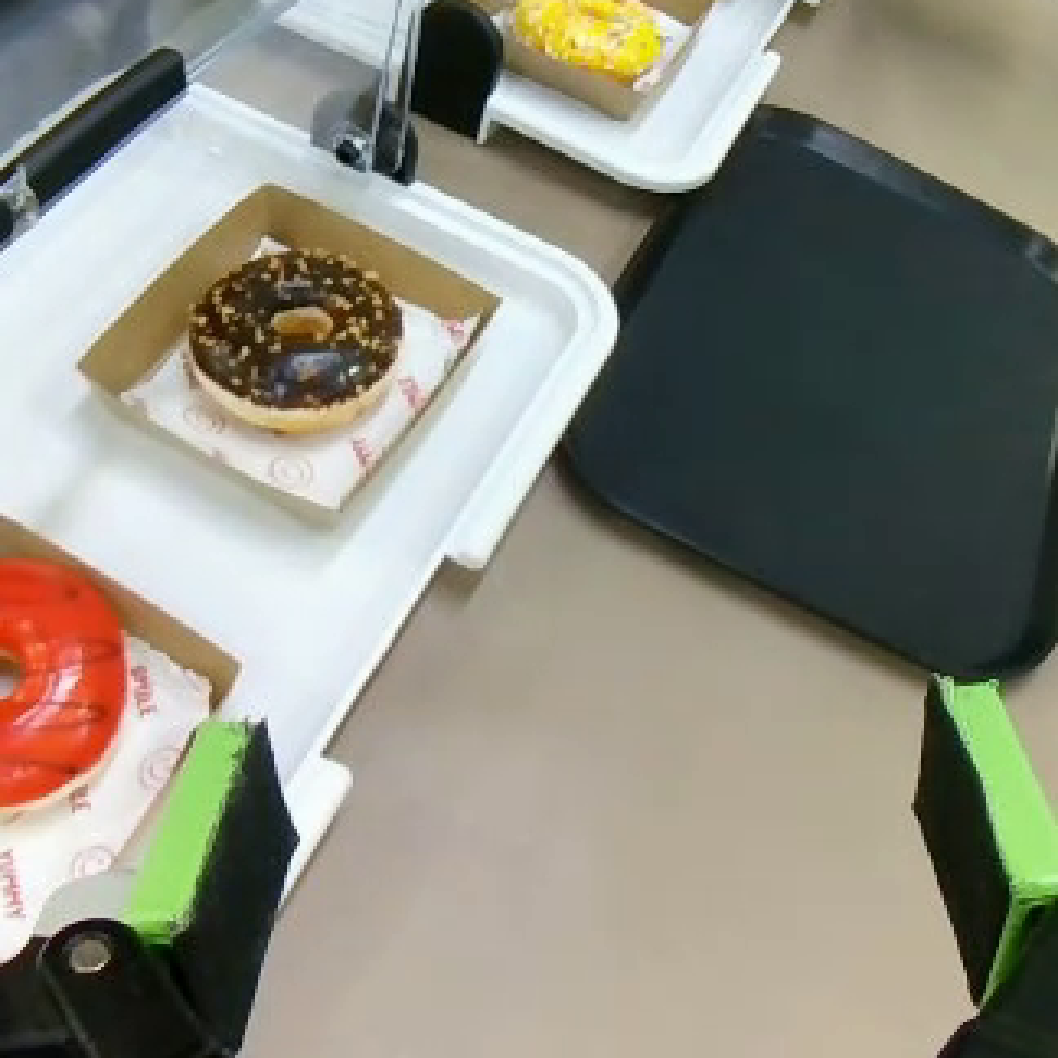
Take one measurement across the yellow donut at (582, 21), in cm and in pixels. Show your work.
Real size ≈ 8.8 cm
Edge pixels: (521, 2), (658, 44)
Size in pixels = √((658 − 521)² + (44 − 2)²) = 143 px
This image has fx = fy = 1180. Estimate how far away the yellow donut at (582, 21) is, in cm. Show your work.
Depth = focal length × real size ÷ size in pixels = 1180 × 8.8 ÷ 143 = 72.6 cm
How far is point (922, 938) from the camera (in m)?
0.416
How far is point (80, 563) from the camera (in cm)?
41.6
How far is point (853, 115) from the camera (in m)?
0.760
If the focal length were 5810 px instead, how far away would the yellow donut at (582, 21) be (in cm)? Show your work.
Depth = focal length × real size ÷ size in pixels = 5810 × 8.8 ÷ 143 = 357.5 cm
